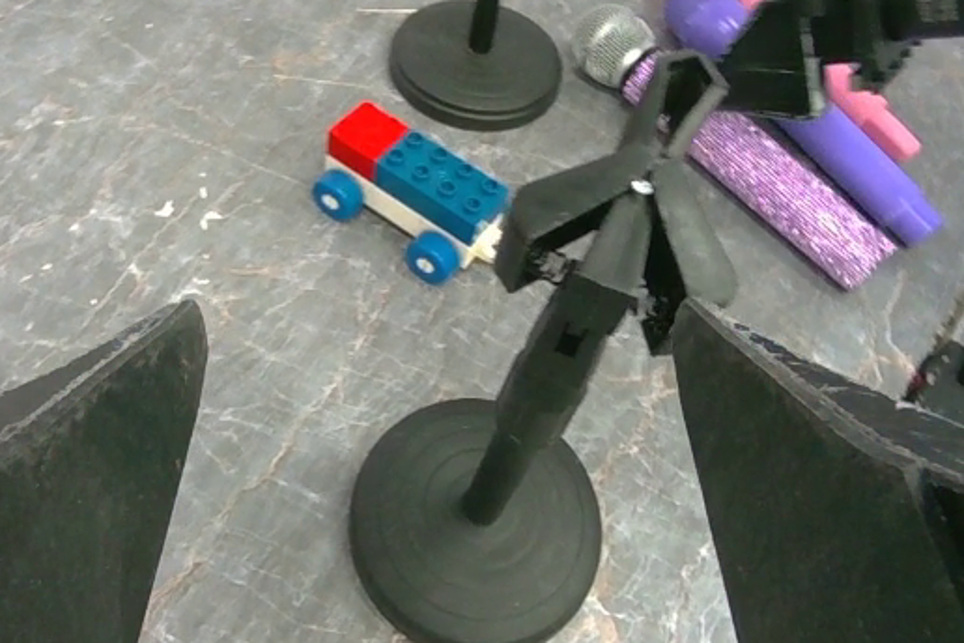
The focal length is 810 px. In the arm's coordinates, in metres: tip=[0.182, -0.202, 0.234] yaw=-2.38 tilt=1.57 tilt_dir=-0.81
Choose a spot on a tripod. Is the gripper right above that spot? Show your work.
Tripod: pixel (473, 509)
Where the gripper would land: (371, 625)
Offset right in the image ≈ 0.037 m
Offset up in the image ≈ 0.038 m
Image right, in the arm's axes = (cos(yaw), sin(yaw)) = (cos(-2.38), sin(-2.38)) = (-0.724, -0.690)
Image up, in the arm's axes = (-sin(yaw), cos(yaw)) = (0.690, -0.724)
Move = offset right * image right + offset up * image up = 0.037 * (-0.724, -0.690) + 0.038 * (0.690, -0.724) = (-0.001, -0.053) m
New position = tip + move = (0.182, -0.202) + (-0.001, -0.053) = (0.181, -0.255) m
Distance to move = sqrt((-0.001)^2 + (-0.053)^2) = 0.053 m
Lined up (within 0.02 m)? 0.053 >= 0.02, so no
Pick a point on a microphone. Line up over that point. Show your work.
Microphone: pixel (796, 204)
Where the gripper would land: (371, 625)
Offset right in the image ≈ 0.228 m
Offset up in the image ≈ 0.218 m
Image right, in the arm's axes = (cos(yaw), sin(yaw)) = (cos(-2.38), sin(-2.38)) = (-0.724, -0.690)
Image up, in the arm's axes = (-sin(yaw), cos(yaw)) = (0.690, -0.724)
Move = offset right * image right + offset up * image up = 0.228 * (-0.724, -0.690) + 0.218 * (0.690, -0.724) = (-0.015, -0.315) m
New position = tip + move = (0.182, -0.202) + (-0.015, -0.315) = (0.167, -0.517) m
Distance to move = sqrt((-0.015)^2 + (-0.315)^2) = 0.315 m
Lined up before moving (within 0.02 m)? 0.315 >= 0.02, so no
